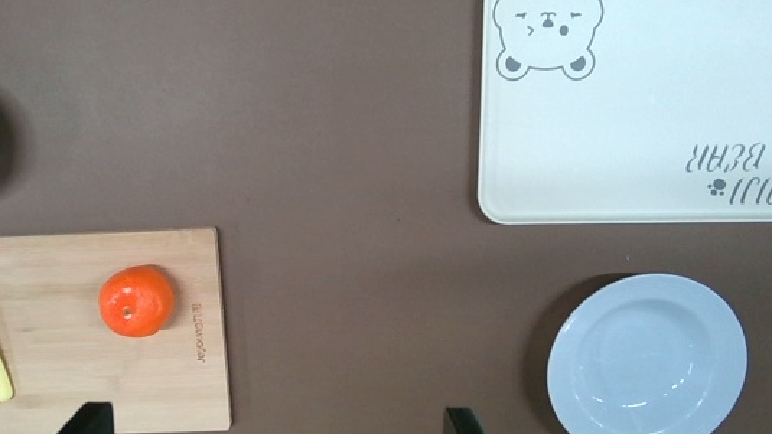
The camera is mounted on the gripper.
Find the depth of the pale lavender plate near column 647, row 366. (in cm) roughly 64.2 cm
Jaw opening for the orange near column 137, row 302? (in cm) roughly 7.7 cm
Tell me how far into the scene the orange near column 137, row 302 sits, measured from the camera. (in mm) roughly 567 mm
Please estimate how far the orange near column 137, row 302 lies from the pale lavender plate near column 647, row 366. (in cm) roughly 57.6 cm
